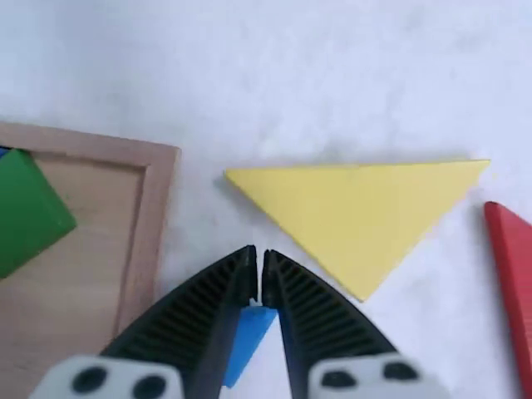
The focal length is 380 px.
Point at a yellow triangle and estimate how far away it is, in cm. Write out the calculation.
Position in the image: (357, 216)
Opposite edges: (357, 165), (361, 299)
Apparent size = sqrt((361 - 357)**2 + (299 - 165)**2) = 134 px
Actual size ~ 4.9 cm
Depth = focal length * actual size / apparent size = 380 * 4.9 / 134 = 13.9 cm
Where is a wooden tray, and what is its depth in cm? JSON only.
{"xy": [81, 291], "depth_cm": 14.7}
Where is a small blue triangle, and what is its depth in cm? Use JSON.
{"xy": [258, 319], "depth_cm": 13.8}
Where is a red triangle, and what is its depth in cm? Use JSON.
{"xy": [510, 233], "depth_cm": 13.5}
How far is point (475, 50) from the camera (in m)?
0.146
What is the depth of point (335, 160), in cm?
14.5
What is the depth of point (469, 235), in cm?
14.5
